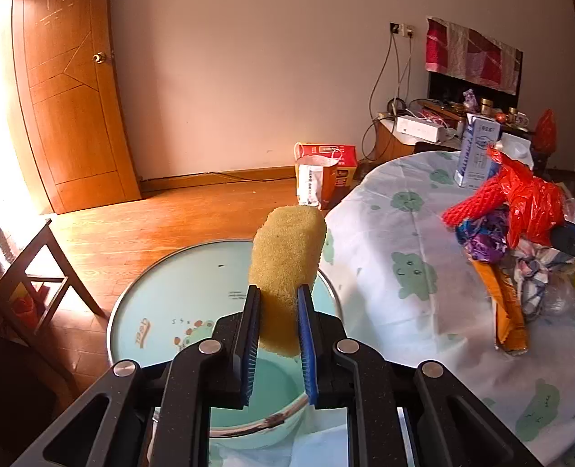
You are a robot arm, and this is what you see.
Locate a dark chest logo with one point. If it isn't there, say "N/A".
N/A
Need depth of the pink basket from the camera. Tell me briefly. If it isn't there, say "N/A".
N/A
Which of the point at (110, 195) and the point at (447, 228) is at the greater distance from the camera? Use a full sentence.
Comparing the point at (110, 195) with the point at (447, 228), the object at greater depth is the point at (110, 195).
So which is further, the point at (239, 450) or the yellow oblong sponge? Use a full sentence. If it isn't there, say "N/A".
Seen from the camera, of the point at (239, 450) and the yellow oblong sponge the further one is the point at (239, 450).
